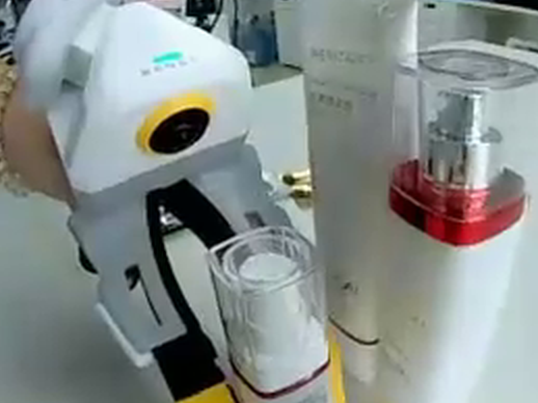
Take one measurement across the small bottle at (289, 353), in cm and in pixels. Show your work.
Real span: about 3.0 cm
Edges: (230, 366), (326, 346)
Apparent span = sqrt((326 - 230)^2 + (366 - 346)^2) = 98 px
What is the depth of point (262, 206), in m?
0.192
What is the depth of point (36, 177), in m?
0.187
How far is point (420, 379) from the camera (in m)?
0.155
